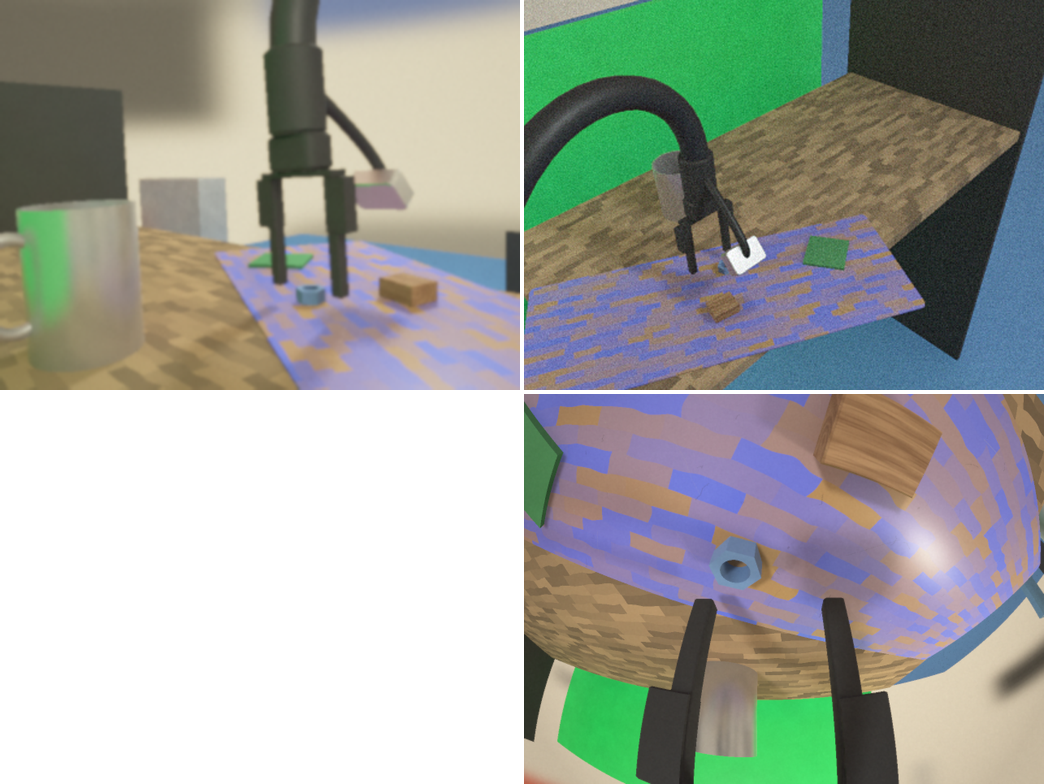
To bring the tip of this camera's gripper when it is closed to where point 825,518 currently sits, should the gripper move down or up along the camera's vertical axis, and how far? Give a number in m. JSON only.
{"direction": "up", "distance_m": 0.045}

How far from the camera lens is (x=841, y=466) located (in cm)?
6.4

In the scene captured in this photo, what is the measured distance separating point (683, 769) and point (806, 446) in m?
0.146

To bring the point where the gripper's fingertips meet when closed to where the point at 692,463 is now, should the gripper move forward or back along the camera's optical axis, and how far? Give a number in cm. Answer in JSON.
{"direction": "back", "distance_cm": 4.4}

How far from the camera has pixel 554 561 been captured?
106 mm

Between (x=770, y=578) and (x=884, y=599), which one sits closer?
(x=770, y=578)

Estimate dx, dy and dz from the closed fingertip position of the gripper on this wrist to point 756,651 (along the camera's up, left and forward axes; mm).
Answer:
(-58, 20, 93)

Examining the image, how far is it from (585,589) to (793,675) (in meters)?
0.278

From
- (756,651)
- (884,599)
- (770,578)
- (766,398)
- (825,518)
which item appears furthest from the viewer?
(756,651)

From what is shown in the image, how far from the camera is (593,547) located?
102 mm

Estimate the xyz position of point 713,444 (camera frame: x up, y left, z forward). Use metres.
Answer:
(0.063, 0.031, 0.071)

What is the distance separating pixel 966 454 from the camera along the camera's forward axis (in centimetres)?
6.5

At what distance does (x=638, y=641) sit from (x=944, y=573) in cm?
32.5

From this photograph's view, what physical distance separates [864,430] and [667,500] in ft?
0.313

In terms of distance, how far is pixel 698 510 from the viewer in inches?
3.74

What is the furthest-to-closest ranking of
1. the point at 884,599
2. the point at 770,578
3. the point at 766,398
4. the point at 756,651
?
the point at 756,651, the point at 884,599, the point at 770,578, the point at 766,398

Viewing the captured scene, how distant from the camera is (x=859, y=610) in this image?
0.162 metres

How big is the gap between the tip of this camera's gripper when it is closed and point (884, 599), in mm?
96

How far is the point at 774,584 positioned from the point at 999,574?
238mm

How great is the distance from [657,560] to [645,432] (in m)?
0.079

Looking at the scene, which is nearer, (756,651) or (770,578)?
(770,578)

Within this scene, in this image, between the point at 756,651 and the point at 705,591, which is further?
the point at 756,651

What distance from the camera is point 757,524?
0.340 ft

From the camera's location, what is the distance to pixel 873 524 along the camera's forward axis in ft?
0.341

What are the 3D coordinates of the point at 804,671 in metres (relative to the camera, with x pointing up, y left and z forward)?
(-0.112, -0.028, 0.265)

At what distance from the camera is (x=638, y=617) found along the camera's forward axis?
0.168 meters

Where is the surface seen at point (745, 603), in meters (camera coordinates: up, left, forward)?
(-0.010, 0.028, 0.150)
